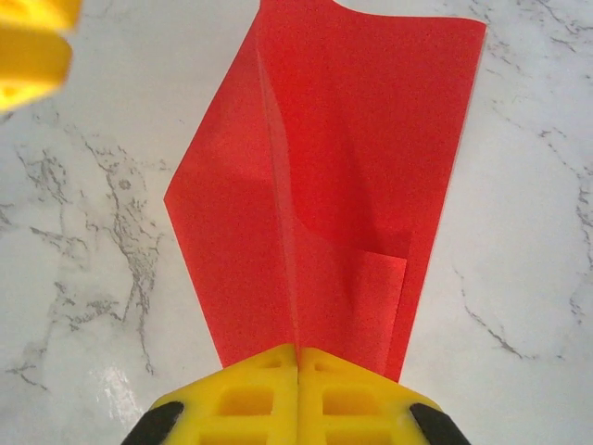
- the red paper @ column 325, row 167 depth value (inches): 5.0
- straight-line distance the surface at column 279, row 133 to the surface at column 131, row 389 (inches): 4.0
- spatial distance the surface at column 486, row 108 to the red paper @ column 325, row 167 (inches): 2.4
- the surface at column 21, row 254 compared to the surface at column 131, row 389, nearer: surface at column 131, row 389
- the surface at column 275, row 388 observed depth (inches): 2.7
